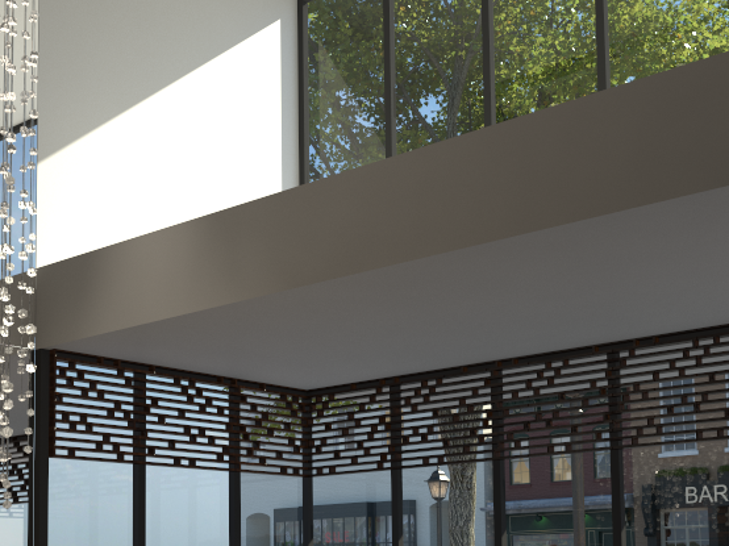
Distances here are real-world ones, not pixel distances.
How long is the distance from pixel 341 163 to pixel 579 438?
2.99 metres

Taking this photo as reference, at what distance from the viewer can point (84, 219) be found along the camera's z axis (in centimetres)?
742

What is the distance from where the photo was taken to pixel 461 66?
27.0ft

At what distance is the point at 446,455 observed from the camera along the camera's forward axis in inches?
297

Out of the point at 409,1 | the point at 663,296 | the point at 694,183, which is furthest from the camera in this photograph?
the point at 409,1

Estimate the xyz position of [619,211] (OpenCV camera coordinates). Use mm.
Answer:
(987, -233, 4473)

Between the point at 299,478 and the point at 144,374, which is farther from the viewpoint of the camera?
the point at 299,478

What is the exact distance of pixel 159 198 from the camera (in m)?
7.93

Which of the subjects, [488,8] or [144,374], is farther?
[488,8]

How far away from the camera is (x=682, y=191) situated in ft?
14.1

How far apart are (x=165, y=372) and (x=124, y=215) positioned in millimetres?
1059

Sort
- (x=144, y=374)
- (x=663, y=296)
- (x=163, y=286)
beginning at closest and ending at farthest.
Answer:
(x=663, y=296), (x=163, y=286), (x=144, y=374)

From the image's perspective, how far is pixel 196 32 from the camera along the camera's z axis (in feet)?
27.9

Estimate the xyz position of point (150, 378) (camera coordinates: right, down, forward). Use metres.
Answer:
(-1.41, 0.70, 7.55)

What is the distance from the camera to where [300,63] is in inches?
365

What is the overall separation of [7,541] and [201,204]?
9.20 feet

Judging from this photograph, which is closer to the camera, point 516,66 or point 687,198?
point 687,198

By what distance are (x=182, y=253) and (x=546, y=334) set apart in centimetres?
215

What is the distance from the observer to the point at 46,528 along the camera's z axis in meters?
6.65

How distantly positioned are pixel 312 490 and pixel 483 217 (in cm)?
405

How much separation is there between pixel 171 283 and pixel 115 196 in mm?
1658

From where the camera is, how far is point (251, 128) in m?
8.76

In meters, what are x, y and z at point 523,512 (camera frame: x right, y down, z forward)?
(1.02, 1.53, 7.15)
